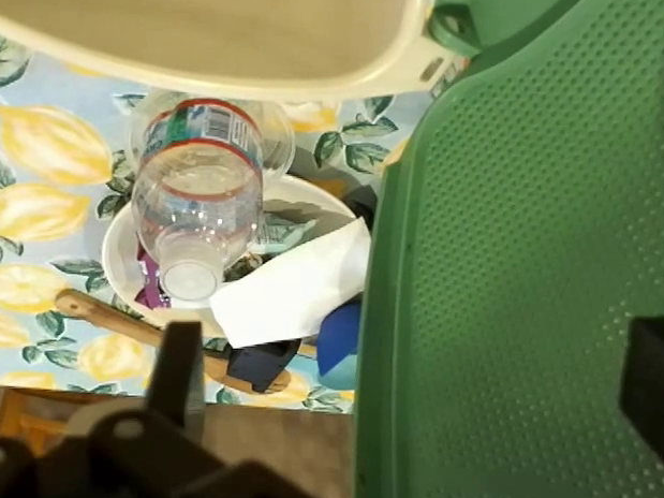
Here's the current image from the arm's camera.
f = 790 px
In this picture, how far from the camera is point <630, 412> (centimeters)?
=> 16 cm
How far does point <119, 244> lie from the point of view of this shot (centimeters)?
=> 63 cm
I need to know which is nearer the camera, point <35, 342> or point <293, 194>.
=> point <293, 194>
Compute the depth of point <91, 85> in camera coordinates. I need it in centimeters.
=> 54 cm
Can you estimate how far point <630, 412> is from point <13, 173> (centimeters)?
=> 54 cm
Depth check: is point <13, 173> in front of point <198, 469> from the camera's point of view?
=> no
